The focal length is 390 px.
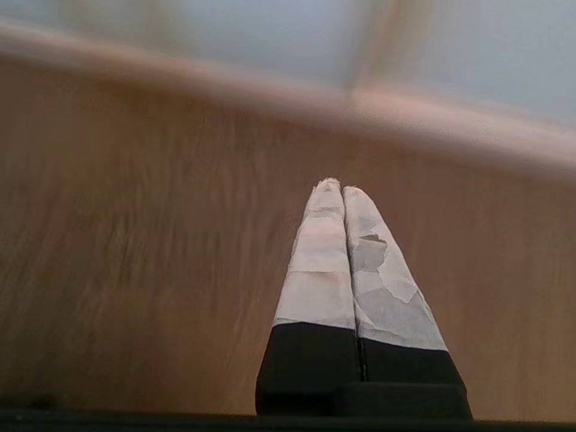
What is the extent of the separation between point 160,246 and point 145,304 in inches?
4.09

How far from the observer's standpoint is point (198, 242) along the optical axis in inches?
28.16

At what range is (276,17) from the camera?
1.875ft

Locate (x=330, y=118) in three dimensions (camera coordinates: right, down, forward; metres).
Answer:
(0.087, -0.196, 0.776)

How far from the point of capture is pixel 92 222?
708 mm

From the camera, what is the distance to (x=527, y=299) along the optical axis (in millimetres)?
755

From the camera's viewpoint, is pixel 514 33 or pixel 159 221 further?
pixel 159 221

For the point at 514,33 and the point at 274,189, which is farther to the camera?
the point at 274,189

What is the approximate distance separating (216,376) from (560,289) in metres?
0.698

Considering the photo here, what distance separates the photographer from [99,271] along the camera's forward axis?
0.688 m

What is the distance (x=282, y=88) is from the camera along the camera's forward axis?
72.9 cm

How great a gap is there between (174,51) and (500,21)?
0.520 metres

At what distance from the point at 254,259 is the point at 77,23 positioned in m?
0.506

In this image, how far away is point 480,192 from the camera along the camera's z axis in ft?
2.598

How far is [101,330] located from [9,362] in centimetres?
14.4

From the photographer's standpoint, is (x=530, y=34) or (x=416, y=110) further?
(x=416, y=110)

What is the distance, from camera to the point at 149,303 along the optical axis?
68.1 cm

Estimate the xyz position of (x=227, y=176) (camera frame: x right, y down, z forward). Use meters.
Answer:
(-0.116, -0.076, 0.752)

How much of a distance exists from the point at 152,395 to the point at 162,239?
0.262 m

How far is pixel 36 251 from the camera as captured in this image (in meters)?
0.688

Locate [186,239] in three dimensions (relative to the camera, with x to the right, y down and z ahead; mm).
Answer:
(-183, 43, 715)
